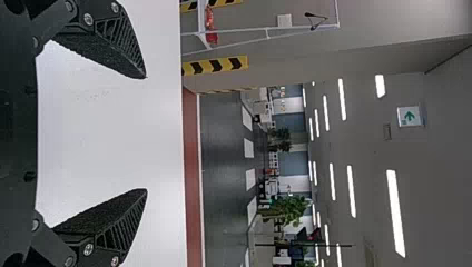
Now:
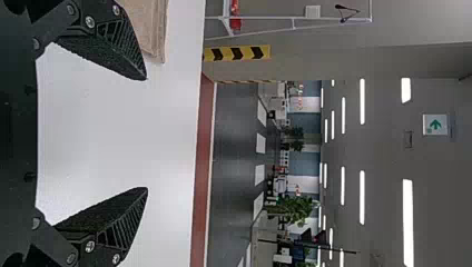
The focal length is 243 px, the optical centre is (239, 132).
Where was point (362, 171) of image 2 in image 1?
[349, 166]
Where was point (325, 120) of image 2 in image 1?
[309, 119]
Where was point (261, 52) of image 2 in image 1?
[239, 63]
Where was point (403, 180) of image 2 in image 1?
[387, 171]
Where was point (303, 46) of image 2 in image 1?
[279, 53]
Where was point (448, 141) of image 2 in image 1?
[422, 131]
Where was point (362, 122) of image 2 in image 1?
[344, 119]
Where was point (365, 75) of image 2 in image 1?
[342, 75]
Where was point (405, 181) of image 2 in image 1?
[389, 172]
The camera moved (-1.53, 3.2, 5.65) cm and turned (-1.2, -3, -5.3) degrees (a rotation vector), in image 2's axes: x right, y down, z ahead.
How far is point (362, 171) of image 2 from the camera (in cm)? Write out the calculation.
In image 1: (349, 166)
Lens distortion: small
Without the rotation = (349, 166) rotated by (1.2, 3, 5.3) degrees = (361, 172)
Parallax in x = 361 - 362 = -1 px, too small to triangulate
Depth ≈ 584.8 cm
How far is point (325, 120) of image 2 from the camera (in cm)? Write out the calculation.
In image 1: (309, 119)
Lens distortion: small
Without the rotation = (309, 119) rotated by (1.2, 3, 5.3) degrees = (324, 121)
Parallax in x = 324 - 325 = -1 px, too small to triangulate
Depth ≈ 1107.6 cm
